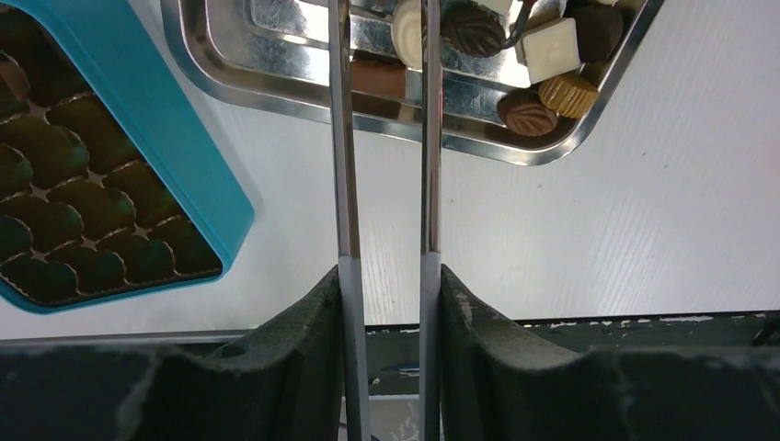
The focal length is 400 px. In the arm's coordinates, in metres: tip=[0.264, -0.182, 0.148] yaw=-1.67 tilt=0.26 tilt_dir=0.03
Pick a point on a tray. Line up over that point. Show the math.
Tray: pixel (247, 45)
Spot straight below the gripper: (399, 133)
Gap right in the picture ≈ -0.090 m
Gap up in the picture ≈ 0.052 m
Picture right, in the arm's axes = (cos(yaw), sin(yaw)) = (cos(-1.67), sin(-1.67)) = (-0.099, -0.995)
Picture up, in the arm's axes = (-sin(yaw), cos(yaw)) = (0.995, -0.099)
Move = gap right × picture right + gap up × picture up = -0.090 × (-0.099, -0.995) + 0.052 × (0.995, -0.099) = (0.061, 0.084) m
New position = tip + move = (0.264, -0.182) + (0.061, 0.084) = (0.325, -0.098) m
Length of the move = √(0.061² + 0.084²) = 0.104 m
Lined up before the move (within 0.02 m)? 0.104 ≥ 0.02, so no
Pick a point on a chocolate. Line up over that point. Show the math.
Chocolate: pixel (526, 117)
Spot straight below the gripper: (399, 133)
Gap right in the picture ≈ 0.077 m
Gap up in the picture ≈ 0.015 m
Picture right, in the arm's axes = (cos(yaw), sin(yaw)) = (cos(-1.67), sin(-1.67)) = (-0.099, -0.995)
Picture up, in the arm's axes = (-sin(yaw), cos(yaw)) = (0.995, -0.099)
Move = gap right × picture right + gap up × picture up = 0.077 × (-0.099, -0.995) + 0.015 × (0.995, -0.099) = (0.007, -0.078) m
New position = tip + move = (0.264, -0.182) + (0.007, -0.078) = (0.271, -0.260) m
Length of the move = √(0.007² + (-0.078)²) = 0.078 m
Lined up before the move (within 0.02 m)? 0.078 ≥ 0.02, so no
